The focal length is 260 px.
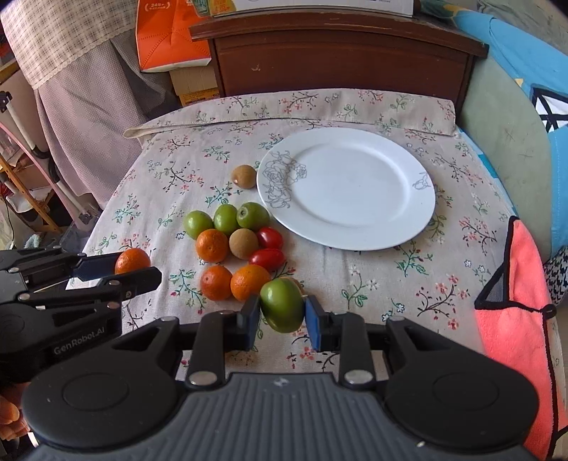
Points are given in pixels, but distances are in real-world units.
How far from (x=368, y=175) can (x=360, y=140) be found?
0.066 metres

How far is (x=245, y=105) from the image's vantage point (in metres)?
0.392

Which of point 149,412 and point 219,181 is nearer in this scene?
point 149,412

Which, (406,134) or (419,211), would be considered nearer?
(419,211)

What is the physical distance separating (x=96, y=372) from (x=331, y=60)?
45.6 cm

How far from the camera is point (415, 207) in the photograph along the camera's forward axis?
257 millimetres

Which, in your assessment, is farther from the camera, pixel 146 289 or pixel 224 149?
pixel 224 149

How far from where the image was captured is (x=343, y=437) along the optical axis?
38 mm

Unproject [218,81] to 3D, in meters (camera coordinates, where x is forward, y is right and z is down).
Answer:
(0.401, -0.110, -0.279)

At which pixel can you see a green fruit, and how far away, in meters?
[282, 305], 0.135 meters

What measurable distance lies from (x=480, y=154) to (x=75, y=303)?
1.714 feet

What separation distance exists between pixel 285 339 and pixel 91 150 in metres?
0.627

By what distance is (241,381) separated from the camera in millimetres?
56

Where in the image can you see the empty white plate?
[355, 226]

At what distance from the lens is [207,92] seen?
0.537 meters

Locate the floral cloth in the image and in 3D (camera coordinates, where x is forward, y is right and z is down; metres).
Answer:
(372, 283), at (0.223, 0.082, 0.040)

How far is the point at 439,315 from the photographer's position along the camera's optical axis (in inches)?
7.79

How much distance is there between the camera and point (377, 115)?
37.8 centimetres

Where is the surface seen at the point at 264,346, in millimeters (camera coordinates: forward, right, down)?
(199, -12, 87)

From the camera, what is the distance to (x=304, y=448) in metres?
0.037
